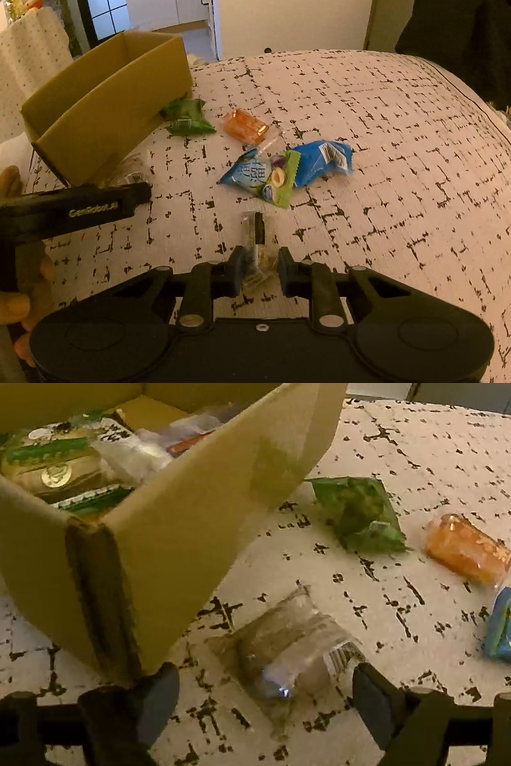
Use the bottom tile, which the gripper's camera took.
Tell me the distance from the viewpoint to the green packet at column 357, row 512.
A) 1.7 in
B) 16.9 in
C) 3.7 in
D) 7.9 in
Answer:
D
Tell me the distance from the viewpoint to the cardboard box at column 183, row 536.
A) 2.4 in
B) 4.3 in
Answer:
B
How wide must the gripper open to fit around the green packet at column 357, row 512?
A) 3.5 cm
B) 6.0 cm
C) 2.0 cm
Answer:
A
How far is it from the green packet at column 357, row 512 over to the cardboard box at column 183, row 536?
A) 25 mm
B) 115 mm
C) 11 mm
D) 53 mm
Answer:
B
